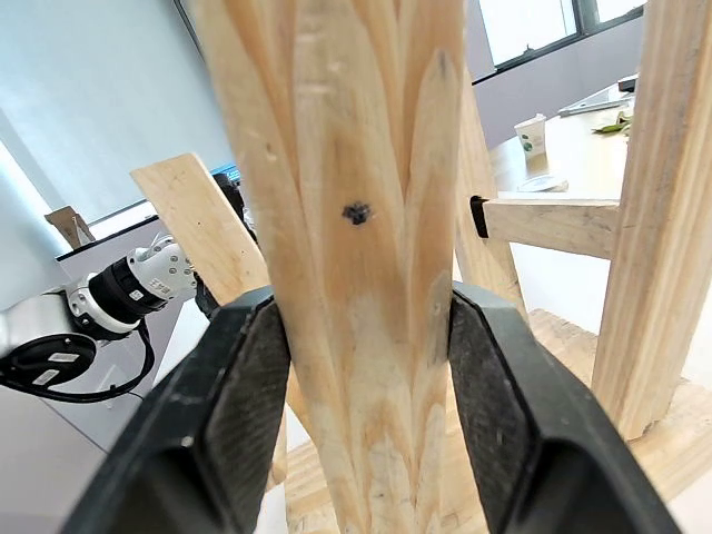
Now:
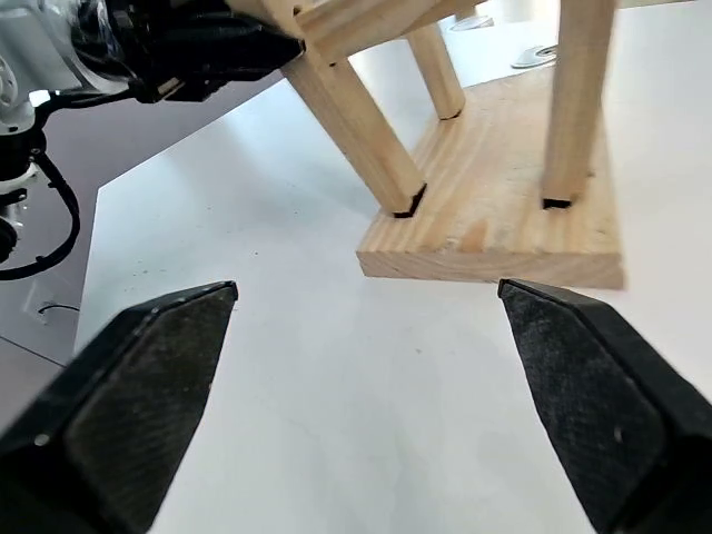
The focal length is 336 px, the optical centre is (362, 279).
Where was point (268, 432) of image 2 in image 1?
out of view
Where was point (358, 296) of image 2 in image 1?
out of view
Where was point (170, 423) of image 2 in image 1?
on the gripper
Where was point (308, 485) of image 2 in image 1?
out of view
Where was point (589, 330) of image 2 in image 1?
on the gripper
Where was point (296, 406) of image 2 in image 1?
out of view
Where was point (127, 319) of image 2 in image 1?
on the gripper
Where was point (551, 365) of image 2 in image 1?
on the gripper
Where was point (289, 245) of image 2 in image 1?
hidden
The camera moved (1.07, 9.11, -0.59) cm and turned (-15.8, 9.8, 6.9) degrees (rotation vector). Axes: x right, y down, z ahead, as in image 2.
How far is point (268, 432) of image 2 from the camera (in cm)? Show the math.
Same point in image 1: out of view, so can't triangulate
Depth ≈ 17.4 cm
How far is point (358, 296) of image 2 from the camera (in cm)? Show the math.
Same point in image 1: out of view, so can't triangulate
Depth ≈ 21.8 cm
